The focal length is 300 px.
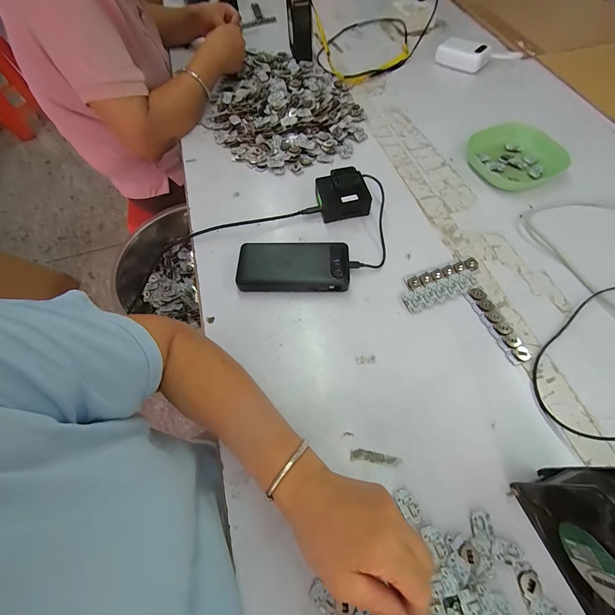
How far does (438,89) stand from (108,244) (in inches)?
57.92

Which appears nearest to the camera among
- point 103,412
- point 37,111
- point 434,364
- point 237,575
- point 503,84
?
point 103,412

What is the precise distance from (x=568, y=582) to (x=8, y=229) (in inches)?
87.67

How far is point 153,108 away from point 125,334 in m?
0.527

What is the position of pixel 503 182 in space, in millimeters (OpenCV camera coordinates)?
(331, -211, 514)

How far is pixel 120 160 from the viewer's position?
712 millimetres

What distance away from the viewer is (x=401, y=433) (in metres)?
0.338

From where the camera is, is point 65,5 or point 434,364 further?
point 65,5

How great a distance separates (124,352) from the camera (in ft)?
0.832

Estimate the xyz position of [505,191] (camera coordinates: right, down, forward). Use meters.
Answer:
(0.329, -0.192, 0.505)

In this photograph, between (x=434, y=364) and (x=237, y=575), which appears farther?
(x=434, y=364)

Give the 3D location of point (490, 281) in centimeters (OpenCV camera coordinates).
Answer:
(25.5, -3.6, 42.5)

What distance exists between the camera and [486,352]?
0.373m

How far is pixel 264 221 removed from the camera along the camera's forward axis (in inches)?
19.08

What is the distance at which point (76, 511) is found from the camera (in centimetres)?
18.5

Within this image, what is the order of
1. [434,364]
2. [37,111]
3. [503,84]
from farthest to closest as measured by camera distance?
1. [37,111]
2. [503,84]
3. [434,364]

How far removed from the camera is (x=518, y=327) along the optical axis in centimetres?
39.1

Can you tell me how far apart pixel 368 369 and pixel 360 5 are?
3.958 ft

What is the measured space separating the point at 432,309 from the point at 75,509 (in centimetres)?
39.8

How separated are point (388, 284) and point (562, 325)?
0.730 ft

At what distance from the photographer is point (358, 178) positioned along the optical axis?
1.559 feet

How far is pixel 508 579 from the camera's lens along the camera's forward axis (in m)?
0.273

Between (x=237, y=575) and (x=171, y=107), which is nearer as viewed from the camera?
(x=237, y=575)
